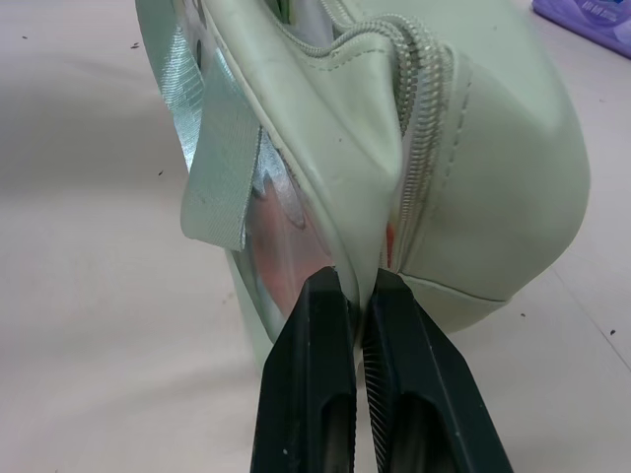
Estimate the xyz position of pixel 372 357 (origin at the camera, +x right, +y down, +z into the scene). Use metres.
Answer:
(0.012, 0.023, 0.074)

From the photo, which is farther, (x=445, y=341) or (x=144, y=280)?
(x=144, y=280)

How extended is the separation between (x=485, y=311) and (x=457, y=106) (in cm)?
7.5

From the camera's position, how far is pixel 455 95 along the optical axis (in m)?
0.075

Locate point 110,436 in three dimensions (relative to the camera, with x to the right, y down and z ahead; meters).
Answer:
(-0.084, 0.084, 0.161)

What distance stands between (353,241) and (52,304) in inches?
7.03

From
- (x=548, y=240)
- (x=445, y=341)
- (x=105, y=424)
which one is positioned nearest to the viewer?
(x=445, y=341)

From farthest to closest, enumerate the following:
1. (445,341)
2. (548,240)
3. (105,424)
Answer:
(105,424) → (548,240) → (445,341)

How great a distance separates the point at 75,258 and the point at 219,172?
0.110 metres

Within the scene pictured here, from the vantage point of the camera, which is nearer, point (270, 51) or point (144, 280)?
point (270, 51)

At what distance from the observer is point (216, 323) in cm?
19.1

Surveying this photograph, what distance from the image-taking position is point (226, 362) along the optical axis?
181 millimetres

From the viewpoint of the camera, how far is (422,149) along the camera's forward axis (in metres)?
0.081

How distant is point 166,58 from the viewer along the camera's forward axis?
0.185 m

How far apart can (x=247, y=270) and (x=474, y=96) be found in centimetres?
12.2

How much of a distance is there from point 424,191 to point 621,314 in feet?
0.649

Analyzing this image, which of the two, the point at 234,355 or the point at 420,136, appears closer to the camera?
the point at 420,136

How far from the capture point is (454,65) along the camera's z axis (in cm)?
7.3

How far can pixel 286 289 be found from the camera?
144 mm

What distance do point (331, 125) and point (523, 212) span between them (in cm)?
5.1

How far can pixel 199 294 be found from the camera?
19.8 centimetres

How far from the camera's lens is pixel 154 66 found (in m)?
0.188

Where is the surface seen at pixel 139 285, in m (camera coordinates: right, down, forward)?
(-0.087, 0.025, 0.197)
